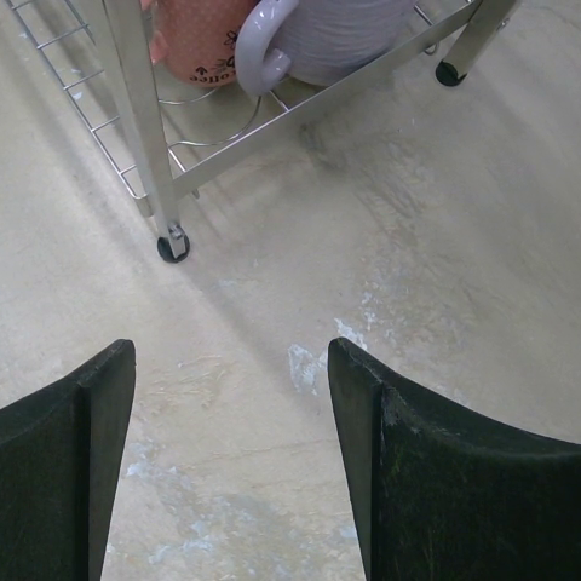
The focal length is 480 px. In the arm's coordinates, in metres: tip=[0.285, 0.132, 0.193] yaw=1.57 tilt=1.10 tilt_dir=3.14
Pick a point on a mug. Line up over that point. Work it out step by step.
Mug: pixel (318, 41)
Going straight down, the gripper lands at: (230, 375)
Offset right in the picture ~ 0.051 m
Offset up in the picture ~ 0.187 m
Picture right, in the arm's axes = (cos(yaw), sin(yaw)) = (cos(1.57), sin(1.57)) = (0.001, 1.000)
Picture up, in the arm's axes = (-sin(yaw), cos(yaw)) = (-1.000, 0.001)
Move = offset right * picture right + offset up * picture up = 0.051 * (0.001, 1.000) + 0.187 * (-1.000, 0.001) = (-0.187, 0.051) m
New position = tip + move = (0.285, 0.132) + (-0.187, 0.051) = (0.098, 0.183) m
Distance to move = sqrt((-0.187)**2 + 0.051**2) = 0.194 m
Lined up before moving (within 0.02 m)? 0.194 >= 0.02, so no
